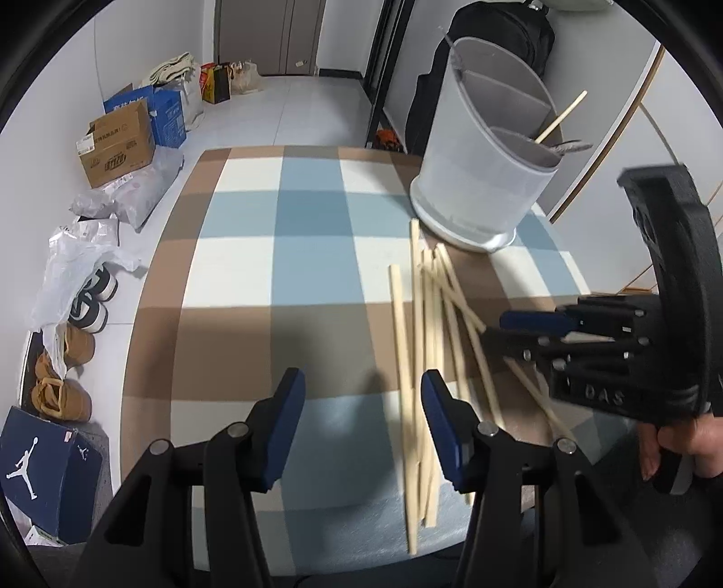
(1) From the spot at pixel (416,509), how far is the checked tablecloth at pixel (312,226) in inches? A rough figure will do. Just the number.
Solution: 8
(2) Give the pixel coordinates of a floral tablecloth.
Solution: No floral tablecloth in view.
